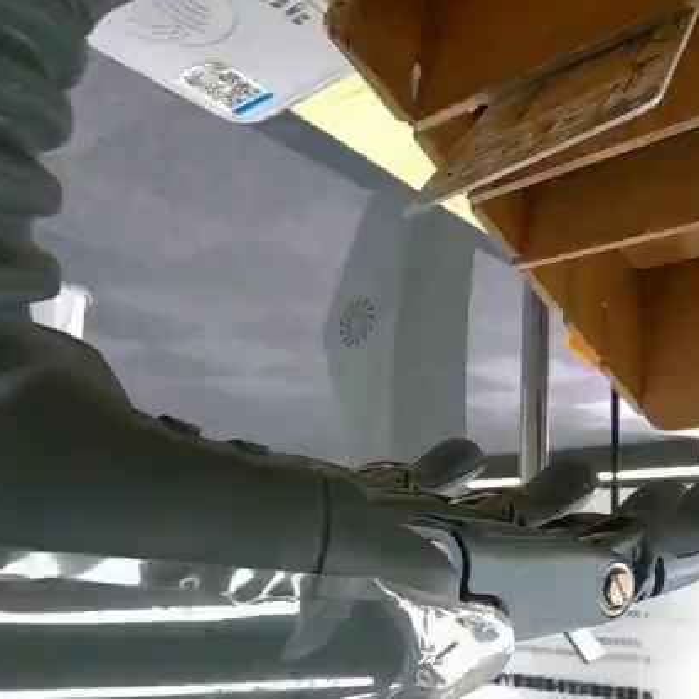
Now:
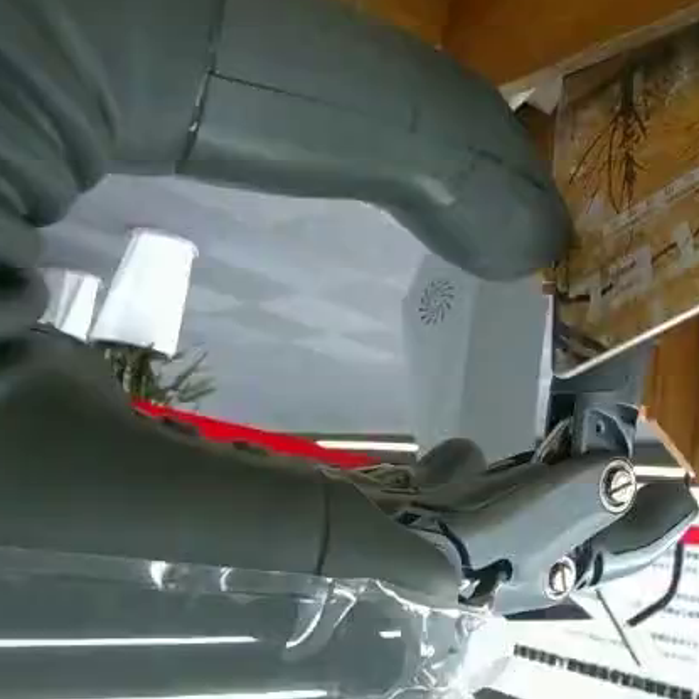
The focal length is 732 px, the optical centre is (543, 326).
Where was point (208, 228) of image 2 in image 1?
[101, 270]
